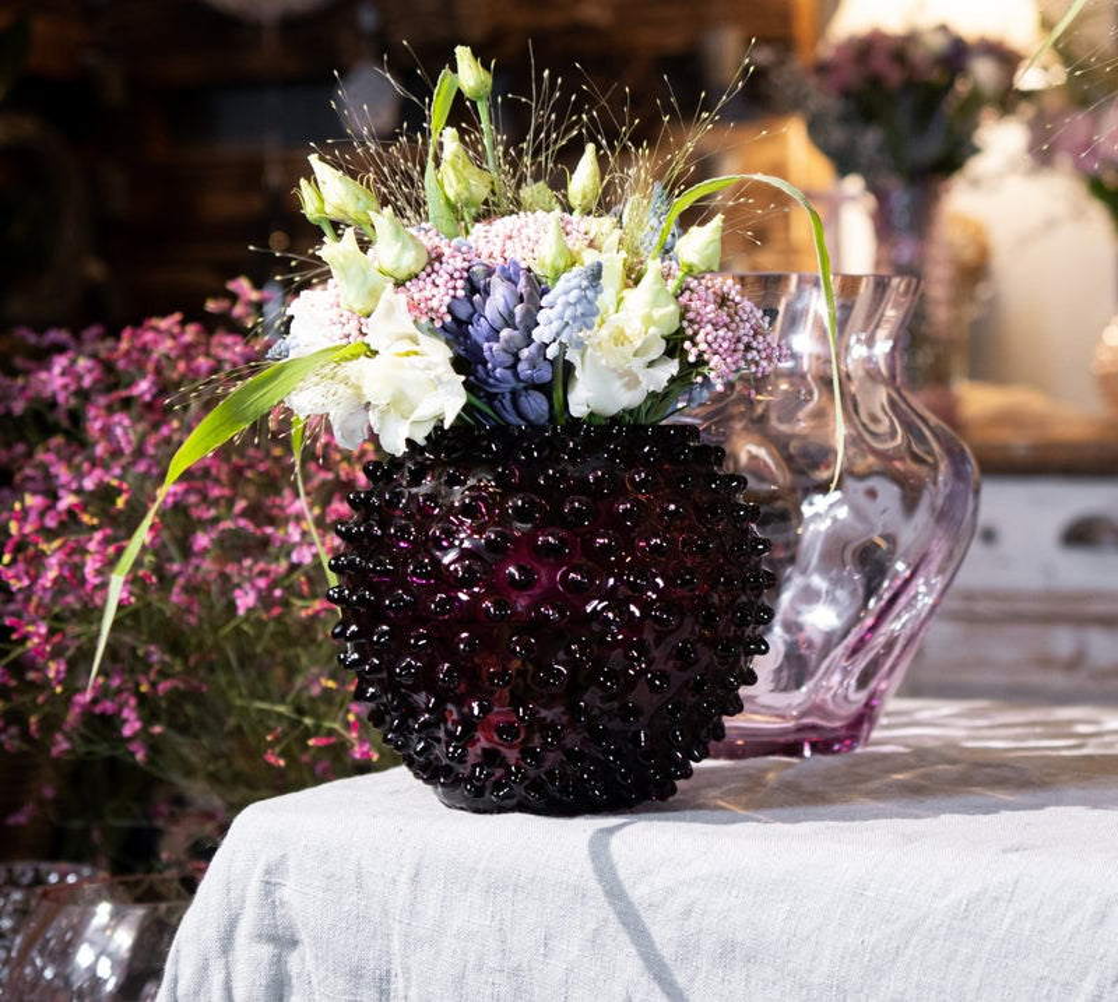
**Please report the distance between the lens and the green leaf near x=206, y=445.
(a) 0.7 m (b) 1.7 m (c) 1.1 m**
(c) 1.1 m

